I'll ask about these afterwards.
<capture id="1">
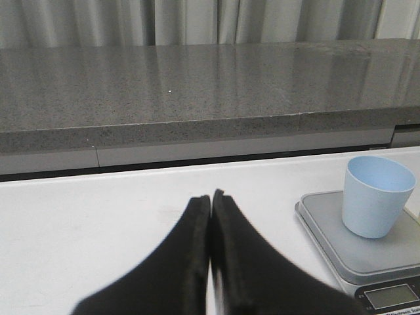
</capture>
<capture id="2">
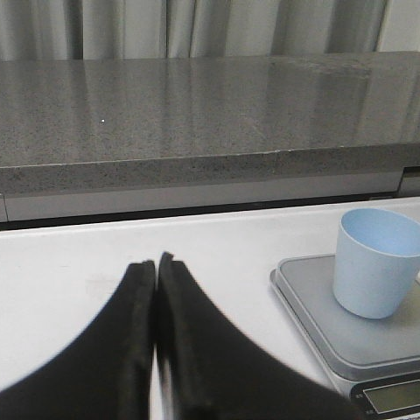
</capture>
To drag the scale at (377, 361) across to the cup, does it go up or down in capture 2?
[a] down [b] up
b

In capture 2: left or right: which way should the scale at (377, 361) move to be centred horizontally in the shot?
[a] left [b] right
a

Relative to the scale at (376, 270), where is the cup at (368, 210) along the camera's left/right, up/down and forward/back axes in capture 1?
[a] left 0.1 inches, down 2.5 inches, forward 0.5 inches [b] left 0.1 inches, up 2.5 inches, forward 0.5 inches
b

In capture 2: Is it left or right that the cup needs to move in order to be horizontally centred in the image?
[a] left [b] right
a

